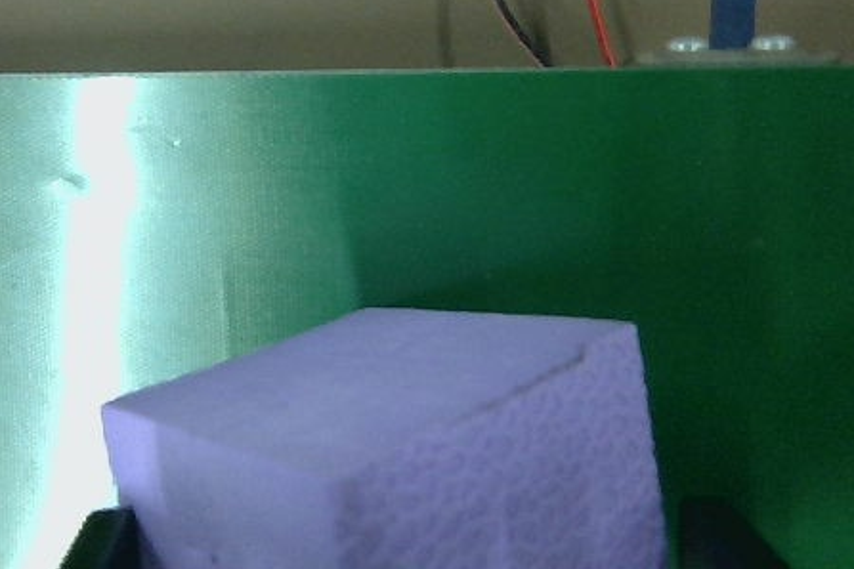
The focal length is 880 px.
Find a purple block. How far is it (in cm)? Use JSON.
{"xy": [392, 484], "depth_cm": 10.7}
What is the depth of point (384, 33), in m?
0.24
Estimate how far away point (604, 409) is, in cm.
13.1
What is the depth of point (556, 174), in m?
0.16
